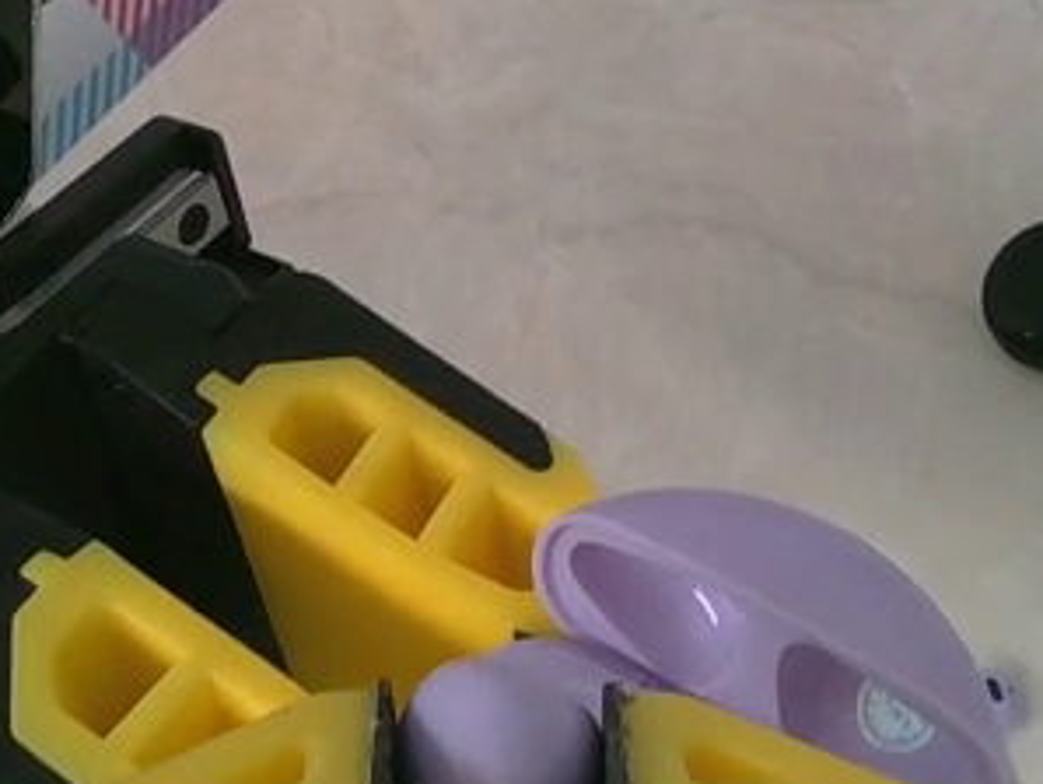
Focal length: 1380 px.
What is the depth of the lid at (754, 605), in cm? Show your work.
True size ≈ 4.3 cm
Edge pixels: (554, 521), (999, 709)
Size in pixels = √((999 − 554)² + (709 − 521)²) = 483 px
Distance = focal length × true size ÷ size in pixels = 1380 × 4.3 ÷ 483 = 12.3 cm
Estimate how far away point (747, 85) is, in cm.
50.9
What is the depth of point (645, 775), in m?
0.077
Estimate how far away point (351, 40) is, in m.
0.635
